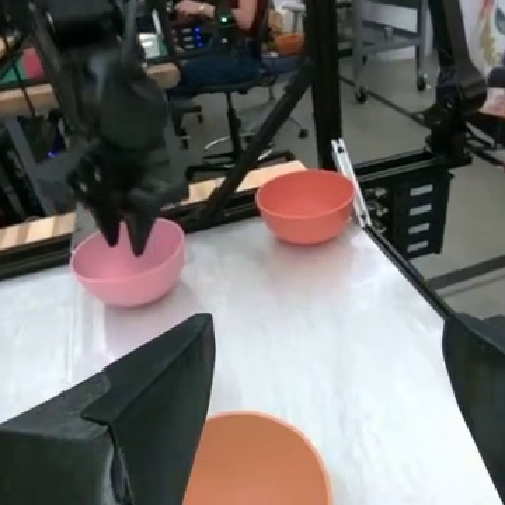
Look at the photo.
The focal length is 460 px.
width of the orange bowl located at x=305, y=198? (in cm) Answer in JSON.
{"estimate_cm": 15.1}
